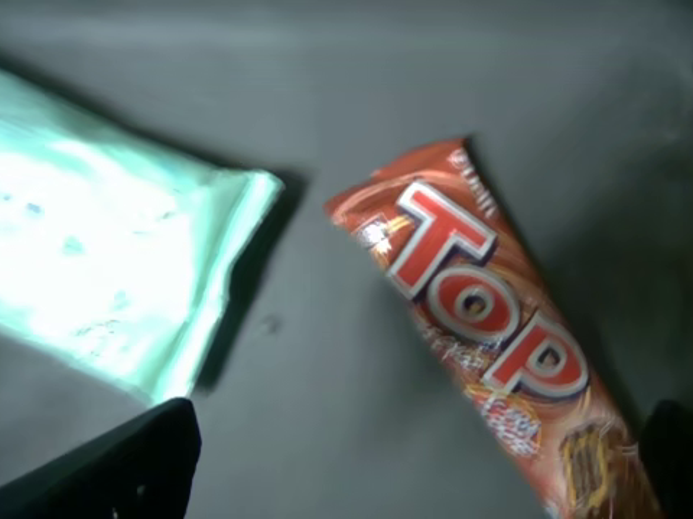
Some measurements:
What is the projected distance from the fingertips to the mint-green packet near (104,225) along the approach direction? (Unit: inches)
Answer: 2.3
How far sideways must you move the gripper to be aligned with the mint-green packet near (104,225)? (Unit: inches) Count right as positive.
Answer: -3.7
